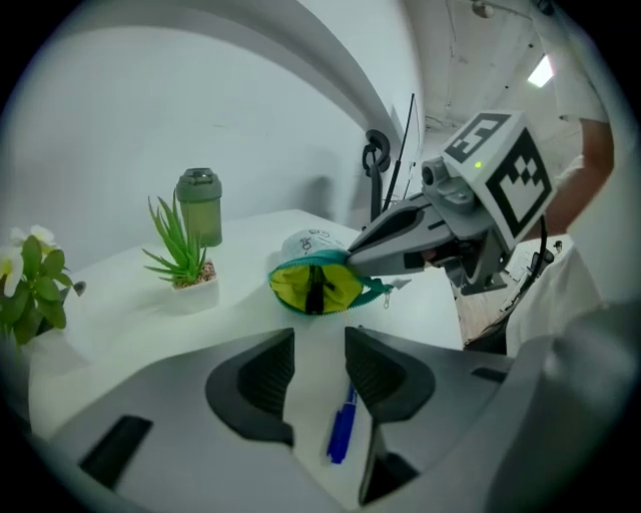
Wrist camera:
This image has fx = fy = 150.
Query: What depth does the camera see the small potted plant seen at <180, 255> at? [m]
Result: 0.116 m
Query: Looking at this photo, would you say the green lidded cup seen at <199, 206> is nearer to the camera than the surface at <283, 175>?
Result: yes
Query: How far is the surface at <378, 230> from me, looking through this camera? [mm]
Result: 157 mm
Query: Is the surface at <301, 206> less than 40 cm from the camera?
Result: no
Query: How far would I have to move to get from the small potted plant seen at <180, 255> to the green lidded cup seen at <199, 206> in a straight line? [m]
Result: 0.157 m
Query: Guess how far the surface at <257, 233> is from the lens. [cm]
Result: 36.7 cm
